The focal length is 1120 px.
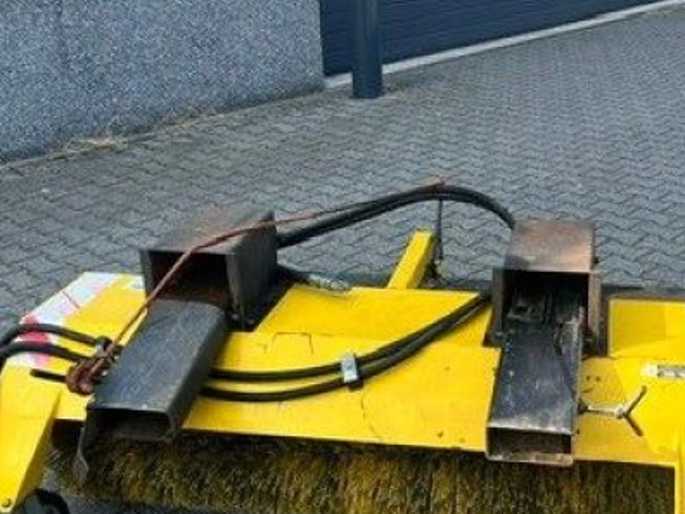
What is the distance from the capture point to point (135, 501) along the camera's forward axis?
3.25 metres

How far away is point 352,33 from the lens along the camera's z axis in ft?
27.0

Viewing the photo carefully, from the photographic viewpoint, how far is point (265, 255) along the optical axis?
3.27 meters

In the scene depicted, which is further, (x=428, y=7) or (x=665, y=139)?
(x=428, y=7)

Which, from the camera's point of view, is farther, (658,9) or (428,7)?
(658,9)

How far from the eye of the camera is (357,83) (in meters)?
8.27

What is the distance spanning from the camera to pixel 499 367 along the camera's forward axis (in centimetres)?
270

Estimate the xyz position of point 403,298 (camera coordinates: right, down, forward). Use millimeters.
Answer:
(178, 120, 3226)

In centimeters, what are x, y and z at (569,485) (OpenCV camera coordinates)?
(61, 61, 295)

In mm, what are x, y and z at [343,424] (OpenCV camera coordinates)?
(3, 423, 2816)

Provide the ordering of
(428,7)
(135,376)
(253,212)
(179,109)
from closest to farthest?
(135,376)
(253,212)
(179,109)
(428,7)

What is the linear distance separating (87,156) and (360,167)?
166 centimetres

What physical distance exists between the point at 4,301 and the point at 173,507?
191 cm

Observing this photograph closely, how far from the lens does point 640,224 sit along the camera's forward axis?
5.53 metres

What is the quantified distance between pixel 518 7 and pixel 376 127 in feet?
11.9

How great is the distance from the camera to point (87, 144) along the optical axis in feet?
23.2

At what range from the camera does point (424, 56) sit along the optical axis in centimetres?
973

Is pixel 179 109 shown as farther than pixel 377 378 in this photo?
Yes

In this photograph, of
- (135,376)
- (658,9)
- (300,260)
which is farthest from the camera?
(658,9)

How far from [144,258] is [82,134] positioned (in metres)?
4.15

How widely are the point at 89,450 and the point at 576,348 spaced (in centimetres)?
129

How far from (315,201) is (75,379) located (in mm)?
3307

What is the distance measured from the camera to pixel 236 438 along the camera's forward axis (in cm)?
316
